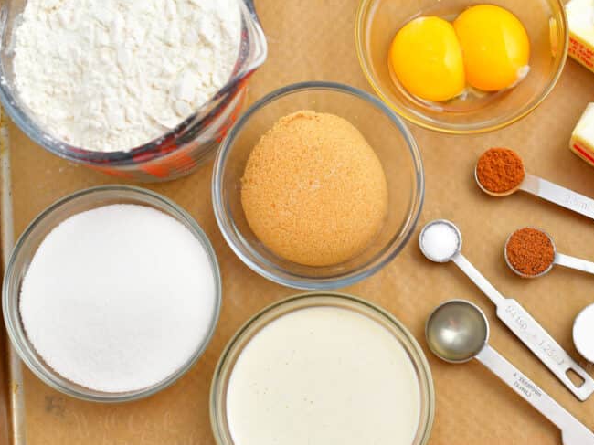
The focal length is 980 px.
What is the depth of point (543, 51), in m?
0.49
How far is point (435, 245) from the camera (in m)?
0.48
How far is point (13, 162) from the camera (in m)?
0.49
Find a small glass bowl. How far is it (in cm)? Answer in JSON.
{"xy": [226, 379], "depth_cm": 47.0}
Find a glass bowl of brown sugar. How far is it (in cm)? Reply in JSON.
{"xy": [318, 186], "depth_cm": 45.5}
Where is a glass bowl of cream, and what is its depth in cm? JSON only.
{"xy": [321, 403], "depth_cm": 46.5}
